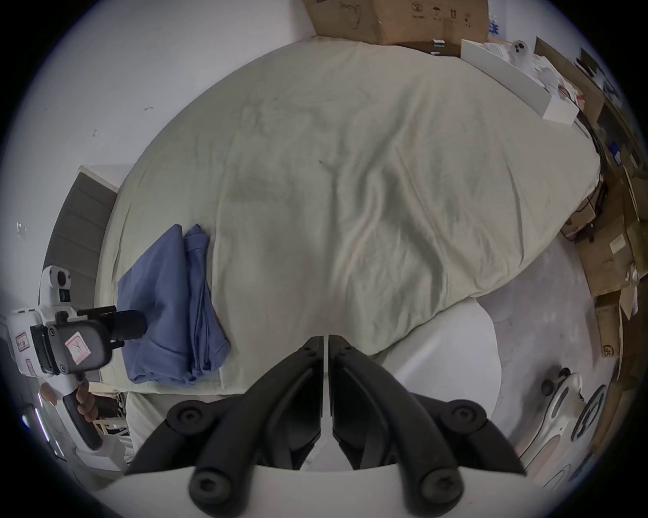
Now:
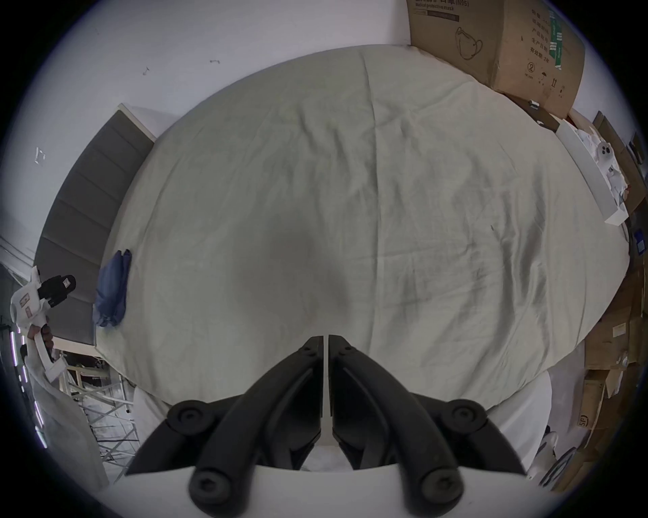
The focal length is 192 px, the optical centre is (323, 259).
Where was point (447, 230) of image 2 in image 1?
[269, 187]
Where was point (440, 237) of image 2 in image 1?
[262, 195]
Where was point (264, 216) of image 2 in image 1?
[168, 227]
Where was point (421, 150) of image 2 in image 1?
[264, 131]
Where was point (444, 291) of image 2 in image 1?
[263, 238]
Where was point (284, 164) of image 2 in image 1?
[181, 186]
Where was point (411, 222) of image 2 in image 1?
[242, 193]
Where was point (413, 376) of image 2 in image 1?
[247, 321]
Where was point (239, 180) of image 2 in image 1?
[159, 207]
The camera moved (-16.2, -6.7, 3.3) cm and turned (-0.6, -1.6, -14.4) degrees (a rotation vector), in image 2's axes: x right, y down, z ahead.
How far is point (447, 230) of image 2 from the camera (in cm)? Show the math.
Same point in image 1: (269, 187)
Lens distortion: too large to triangulate
Depth by eye ≈ 17.2 cm
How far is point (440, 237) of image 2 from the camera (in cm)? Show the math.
Same point in image 1: (262, 195)
Lens distortion: too large to triangulate
Depth by eye ≈ 17.2 cm
